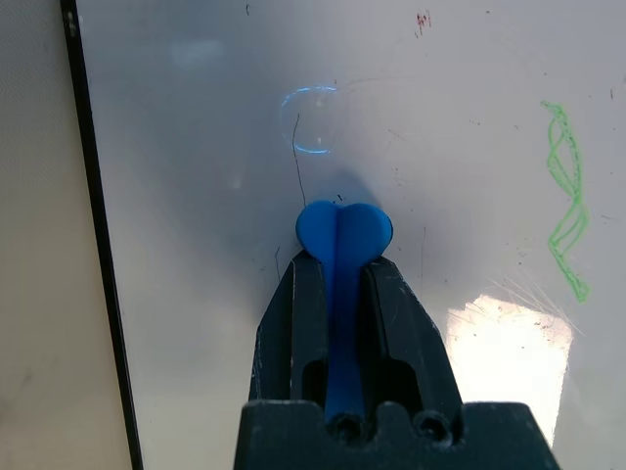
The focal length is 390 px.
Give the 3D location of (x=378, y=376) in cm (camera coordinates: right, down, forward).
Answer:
(1.5, 3.0, 8.2)

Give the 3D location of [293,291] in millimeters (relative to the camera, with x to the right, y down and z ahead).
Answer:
(-3, 14, 97)

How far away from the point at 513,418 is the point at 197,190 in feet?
0.37

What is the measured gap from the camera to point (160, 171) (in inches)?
5.33

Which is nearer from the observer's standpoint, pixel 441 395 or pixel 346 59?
pixel 441 395

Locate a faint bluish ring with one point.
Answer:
[310, 118]

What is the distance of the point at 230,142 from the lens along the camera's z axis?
13.1 cm

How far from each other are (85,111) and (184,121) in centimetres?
3.4

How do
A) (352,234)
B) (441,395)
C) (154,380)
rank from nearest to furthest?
(441,395), (352,234), (154,380)

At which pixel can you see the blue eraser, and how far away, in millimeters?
(342, 230), 113 millimeters

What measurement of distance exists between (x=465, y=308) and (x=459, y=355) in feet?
0.06

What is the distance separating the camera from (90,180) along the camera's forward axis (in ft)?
0.45

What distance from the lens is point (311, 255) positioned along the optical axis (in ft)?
0.36

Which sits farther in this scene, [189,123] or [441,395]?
[189,123]

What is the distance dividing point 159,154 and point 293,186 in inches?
1.90

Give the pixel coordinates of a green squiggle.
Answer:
(578,201)

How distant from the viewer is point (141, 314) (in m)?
0.15

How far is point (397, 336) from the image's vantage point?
0.08 meters

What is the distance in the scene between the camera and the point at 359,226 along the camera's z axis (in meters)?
0.11

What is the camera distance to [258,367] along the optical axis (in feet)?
0.26
